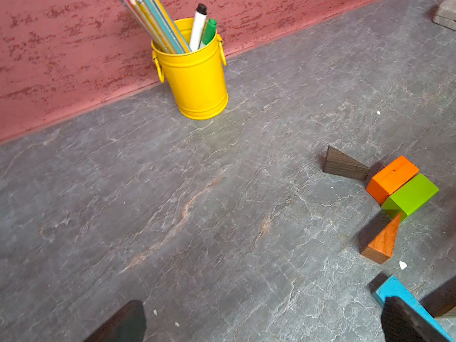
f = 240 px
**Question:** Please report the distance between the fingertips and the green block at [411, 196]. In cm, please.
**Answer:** 28

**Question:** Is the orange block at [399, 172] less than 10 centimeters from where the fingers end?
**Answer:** no

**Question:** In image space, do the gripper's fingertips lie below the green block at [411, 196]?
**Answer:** yes

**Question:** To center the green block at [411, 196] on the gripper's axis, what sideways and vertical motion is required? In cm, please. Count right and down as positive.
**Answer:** [18, 7]

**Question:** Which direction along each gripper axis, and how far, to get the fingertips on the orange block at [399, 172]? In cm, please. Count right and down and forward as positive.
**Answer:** [18, 6, 22]

